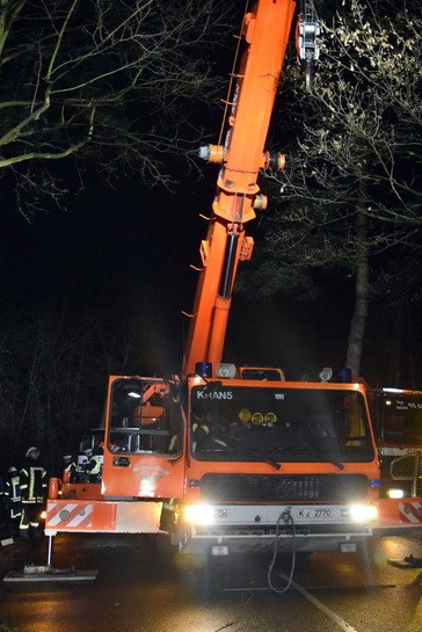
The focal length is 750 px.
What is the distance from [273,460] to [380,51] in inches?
211

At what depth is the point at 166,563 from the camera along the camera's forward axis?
34.8 ft

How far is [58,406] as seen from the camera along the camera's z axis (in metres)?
51.0

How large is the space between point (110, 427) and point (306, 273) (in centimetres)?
1226

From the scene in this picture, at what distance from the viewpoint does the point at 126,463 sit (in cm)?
903

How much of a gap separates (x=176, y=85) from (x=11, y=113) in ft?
11.8

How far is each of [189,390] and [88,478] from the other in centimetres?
574

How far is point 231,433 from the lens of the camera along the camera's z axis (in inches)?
349

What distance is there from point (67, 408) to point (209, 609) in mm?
44490

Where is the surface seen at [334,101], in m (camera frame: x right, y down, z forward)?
(1.74, -3.02, 10.36)

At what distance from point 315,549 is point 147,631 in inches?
98.4

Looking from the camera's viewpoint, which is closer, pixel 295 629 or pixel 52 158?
pixel 295 629

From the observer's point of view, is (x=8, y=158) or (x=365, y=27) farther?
(x=8, y=158)

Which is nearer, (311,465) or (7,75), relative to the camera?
(311,465)

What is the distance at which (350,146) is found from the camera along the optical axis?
418 inches

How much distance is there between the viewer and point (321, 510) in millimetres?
8669

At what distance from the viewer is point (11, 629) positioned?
7.12 metres

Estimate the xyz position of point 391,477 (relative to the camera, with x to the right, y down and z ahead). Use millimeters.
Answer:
(2856, 2548, 11935)

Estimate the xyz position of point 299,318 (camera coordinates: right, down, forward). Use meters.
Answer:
(3.96, 0.10, 33.45)

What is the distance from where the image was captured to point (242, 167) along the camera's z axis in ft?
28.8

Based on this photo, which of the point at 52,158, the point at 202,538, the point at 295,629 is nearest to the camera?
the point at 295,629

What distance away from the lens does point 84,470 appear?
46.2 ft

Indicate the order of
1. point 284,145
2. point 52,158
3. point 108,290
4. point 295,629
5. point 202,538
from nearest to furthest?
point 295,629, point 202,538, point 52,158, point 284,145, point 108,290
